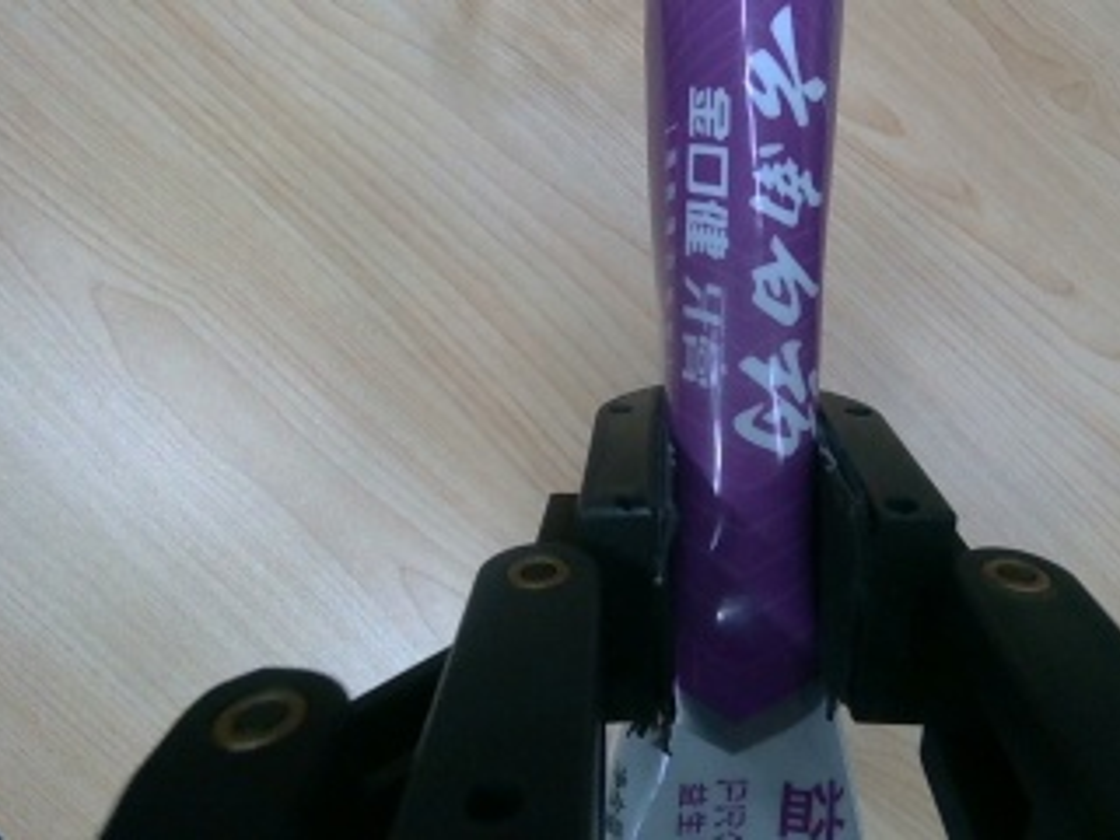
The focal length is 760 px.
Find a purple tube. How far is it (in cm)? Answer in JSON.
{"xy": [743, 54], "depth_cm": 8.0}
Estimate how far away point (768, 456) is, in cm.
8.8
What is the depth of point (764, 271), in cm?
8.5
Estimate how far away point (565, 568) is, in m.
0.07
